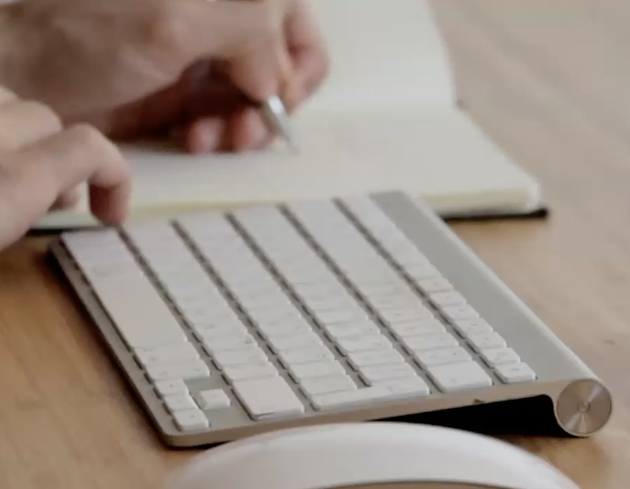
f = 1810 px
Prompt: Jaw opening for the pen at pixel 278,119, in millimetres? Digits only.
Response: 8

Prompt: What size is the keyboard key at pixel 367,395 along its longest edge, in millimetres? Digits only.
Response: 32

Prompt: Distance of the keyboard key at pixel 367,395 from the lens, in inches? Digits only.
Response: 20.3

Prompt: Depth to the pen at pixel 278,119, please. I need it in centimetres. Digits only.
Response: 72.0

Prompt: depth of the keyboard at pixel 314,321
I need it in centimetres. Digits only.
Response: 55.8

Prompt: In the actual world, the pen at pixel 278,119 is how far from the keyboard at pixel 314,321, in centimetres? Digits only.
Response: 17.9

